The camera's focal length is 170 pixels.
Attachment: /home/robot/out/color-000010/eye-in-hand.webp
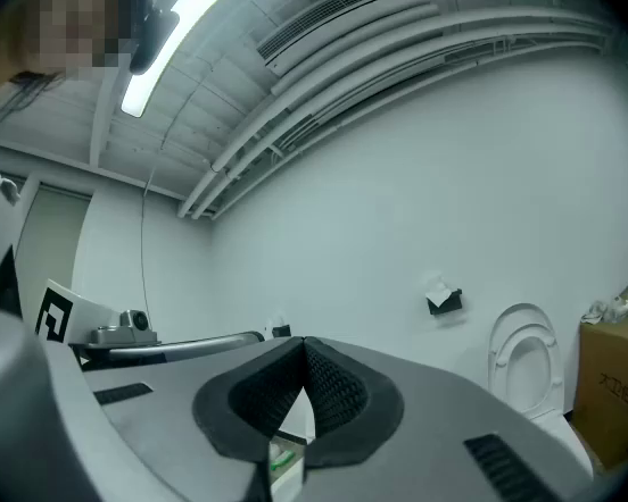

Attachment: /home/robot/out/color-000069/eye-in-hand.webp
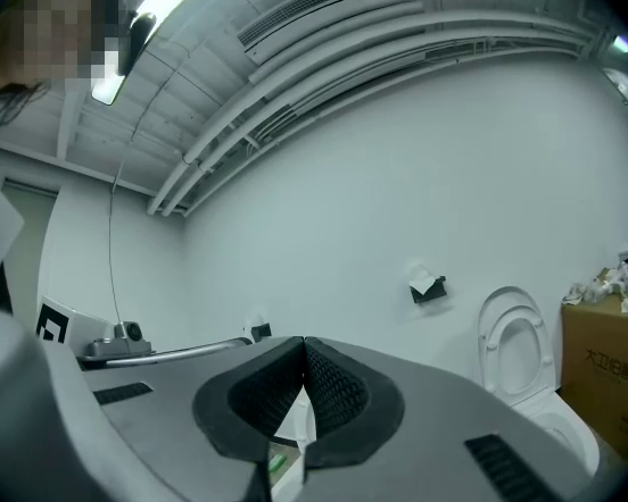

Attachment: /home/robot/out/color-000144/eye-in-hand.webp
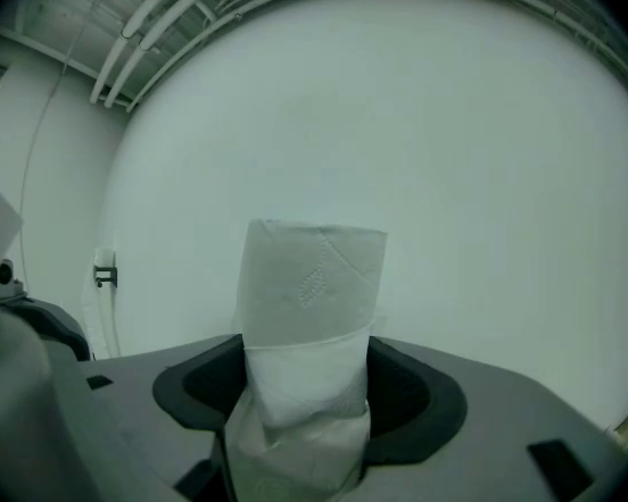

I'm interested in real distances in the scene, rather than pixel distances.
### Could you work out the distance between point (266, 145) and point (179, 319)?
0.4 metres

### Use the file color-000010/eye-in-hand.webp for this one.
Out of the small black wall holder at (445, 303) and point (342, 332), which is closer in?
the small black wall holder at (445, 303)

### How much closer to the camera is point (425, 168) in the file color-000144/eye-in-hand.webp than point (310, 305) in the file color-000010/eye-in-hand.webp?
1.0 metres

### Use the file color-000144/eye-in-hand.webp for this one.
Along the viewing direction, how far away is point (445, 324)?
0.2 metres

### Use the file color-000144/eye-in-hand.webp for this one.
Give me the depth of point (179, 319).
0.3 metres

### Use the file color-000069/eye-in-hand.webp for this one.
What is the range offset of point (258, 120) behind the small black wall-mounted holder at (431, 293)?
0.3 metres

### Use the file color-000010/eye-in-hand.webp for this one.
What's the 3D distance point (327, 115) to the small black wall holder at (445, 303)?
1.6 metres

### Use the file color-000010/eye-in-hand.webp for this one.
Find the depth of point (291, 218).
1.5 metres

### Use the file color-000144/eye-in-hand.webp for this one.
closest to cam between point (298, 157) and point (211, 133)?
point (298, 157)

